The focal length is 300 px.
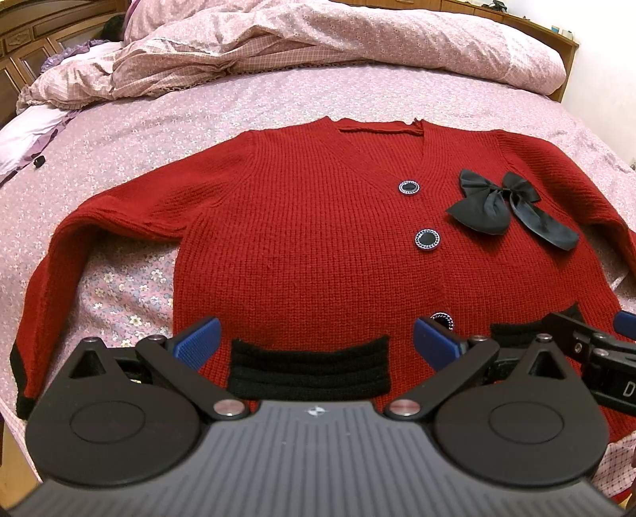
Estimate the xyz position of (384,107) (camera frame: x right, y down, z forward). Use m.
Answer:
(0.115, -0.247, 0.467)

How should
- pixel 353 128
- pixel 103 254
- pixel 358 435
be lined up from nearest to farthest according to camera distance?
pixel 358 435 → pixel 103 254 → pixel 353 128

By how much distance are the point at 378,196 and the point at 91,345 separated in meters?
0.265

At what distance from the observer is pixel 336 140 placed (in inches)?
14.04

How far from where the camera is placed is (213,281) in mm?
220

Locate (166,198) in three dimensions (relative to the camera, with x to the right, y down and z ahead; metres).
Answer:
(-0.152, -0.052, 0.268)

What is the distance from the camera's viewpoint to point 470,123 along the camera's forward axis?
432 mm

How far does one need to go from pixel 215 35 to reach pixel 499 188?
0.714 m

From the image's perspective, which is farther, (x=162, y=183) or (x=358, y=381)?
(x=162, y=183)

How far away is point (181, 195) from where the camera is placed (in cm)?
27.6

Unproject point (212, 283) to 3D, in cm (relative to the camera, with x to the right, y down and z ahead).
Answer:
(-8.2, 2.6, 21.8)

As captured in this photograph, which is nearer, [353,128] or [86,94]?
[353,128]

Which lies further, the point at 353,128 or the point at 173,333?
the point at 353,128

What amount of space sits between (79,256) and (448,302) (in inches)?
12.90

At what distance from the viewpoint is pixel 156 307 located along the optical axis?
21.5 centimetres

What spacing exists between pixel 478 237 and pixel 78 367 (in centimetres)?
29.5

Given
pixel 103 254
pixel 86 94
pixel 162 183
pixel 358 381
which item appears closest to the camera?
pixel 358 381

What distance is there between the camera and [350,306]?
0.219 metres

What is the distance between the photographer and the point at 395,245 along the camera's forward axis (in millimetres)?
243

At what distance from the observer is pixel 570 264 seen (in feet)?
0.739

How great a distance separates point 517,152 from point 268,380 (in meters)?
0.420

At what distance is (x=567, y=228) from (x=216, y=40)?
2.590 feet

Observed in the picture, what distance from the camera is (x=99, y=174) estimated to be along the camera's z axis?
0.347 metres
